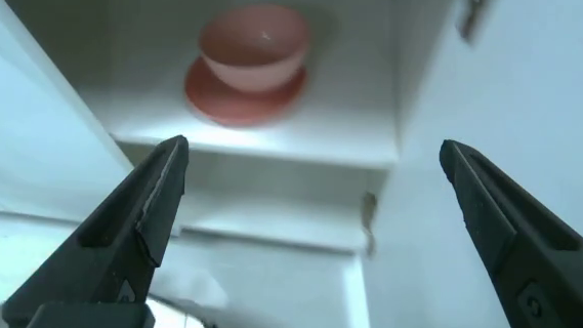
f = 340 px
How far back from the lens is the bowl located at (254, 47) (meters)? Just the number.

0.506

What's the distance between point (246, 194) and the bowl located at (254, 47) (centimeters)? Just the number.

33.7

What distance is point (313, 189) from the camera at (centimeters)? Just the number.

73.2

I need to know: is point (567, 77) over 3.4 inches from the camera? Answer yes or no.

yes

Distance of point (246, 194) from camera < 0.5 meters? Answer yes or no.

no

